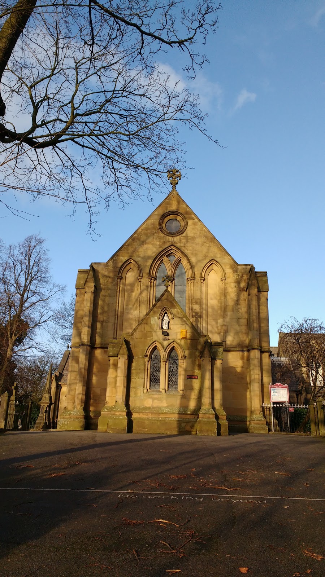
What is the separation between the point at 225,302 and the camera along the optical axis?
2325 centimetres

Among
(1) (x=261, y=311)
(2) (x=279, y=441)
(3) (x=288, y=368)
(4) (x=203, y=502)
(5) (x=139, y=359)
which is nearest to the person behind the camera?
(4) (x=203, y=502)

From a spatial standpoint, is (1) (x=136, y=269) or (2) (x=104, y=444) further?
(1) (x=136, y=269)

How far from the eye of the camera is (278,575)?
4.04 m

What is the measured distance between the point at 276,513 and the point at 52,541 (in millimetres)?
2957

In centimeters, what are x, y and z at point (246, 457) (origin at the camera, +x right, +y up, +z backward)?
(203, -412, -1061)

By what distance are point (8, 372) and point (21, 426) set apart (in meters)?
4.79

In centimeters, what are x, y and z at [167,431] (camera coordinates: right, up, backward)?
(19, -557, -1700)

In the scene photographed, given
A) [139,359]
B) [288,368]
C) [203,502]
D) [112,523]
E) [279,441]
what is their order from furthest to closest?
[288,368] → [139,359] → [279,441] → [203,502] → [112,523]

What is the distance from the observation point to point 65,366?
3881 centimetres

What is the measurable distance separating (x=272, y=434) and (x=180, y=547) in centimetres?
1648

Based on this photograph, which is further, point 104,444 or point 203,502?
point 104,444

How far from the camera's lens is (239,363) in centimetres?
2208

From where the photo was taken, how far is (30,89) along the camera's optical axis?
24.3 feet

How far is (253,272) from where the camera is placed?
75.4ft

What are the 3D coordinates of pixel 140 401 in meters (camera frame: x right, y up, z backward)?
(-0.88, -4.54, -17.48)

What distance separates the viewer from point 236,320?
898 inches

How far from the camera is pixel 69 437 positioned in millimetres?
14422

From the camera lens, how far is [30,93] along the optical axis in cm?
738

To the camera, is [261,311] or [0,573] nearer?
[0,573]

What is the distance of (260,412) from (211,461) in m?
11.8

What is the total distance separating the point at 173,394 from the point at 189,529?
12.4 metres

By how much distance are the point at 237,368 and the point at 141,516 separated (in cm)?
1703
